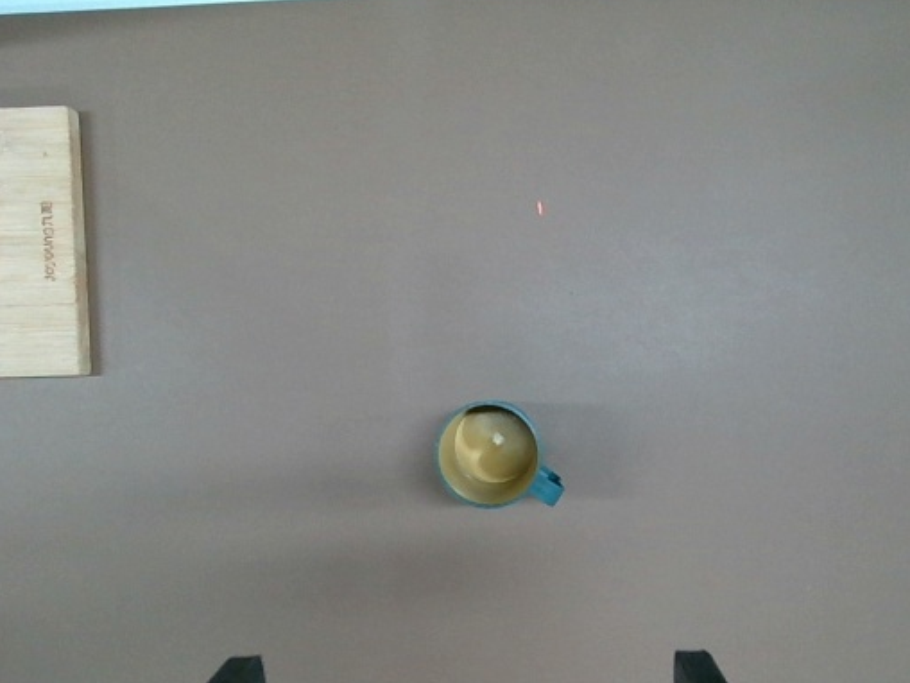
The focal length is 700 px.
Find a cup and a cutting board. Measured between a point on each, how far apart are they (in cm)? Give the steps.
Cup: pixel (489, 465), depth ≈ 60.7 cm
Cutting board: pixel (13, 241), depth ≈ 60.9 cm
Offset across the image ≈ 46.7 cm
Depth offset = 60.9 - 60.7 = 0.2 cm
Total distance = sqrt(offset across the image^2 + depth offset^2) = sqrt(46.7^2 + 0.2^2) = 46.7 cm
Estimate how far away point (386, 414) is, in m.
0.623
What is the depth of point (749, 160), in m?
0.599
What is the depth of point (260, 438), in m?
0.629
